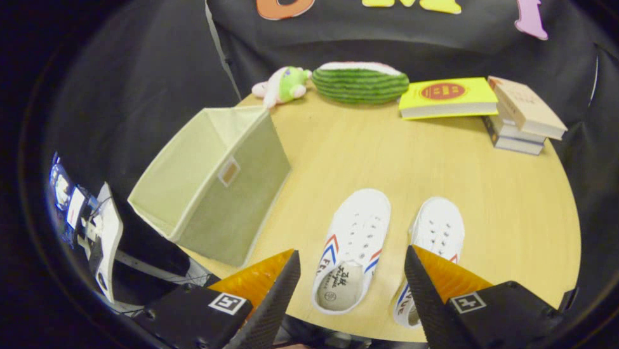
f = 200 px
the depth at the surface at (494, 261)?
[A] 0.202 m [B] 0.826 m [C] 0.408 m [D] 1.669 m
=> [A]
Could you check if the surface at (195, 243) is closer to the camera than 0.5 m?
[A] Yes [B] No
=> [A]
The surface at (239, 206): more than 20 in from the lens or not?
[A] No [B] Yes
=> [A]
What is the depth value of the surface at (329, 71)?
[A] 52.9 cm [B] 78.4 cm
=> [A]
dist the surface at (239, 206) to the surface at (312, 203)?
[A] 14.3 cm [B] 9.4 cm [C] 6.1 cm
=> [A]
